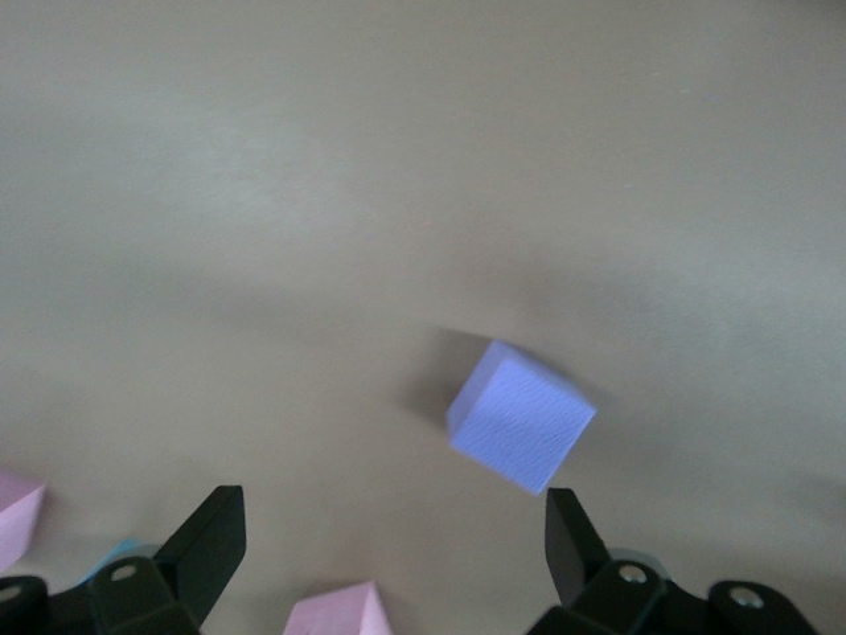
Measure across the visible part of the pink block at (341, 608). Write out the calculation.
Real span: about 6.4 cm
Endpoints: (294, 608), (382, 608)
Span in pixels = 382 - 294 = 88 px
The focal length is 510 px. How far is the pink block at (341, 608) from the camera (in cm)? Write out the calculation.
Depth = focal length * real span / span in pixels = 510 * 6.4 / 88 = 37.1 cm
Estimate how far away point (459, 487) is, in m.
0.36
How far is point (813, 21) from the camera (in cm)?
30.7
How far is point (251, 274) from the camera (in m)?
0.34
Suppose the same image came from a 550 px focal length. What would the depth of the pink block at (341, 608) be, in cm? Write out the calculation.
Depth = focal length * real span / span in pixels = 550 * 6.4 / 88 = 40.0 cm
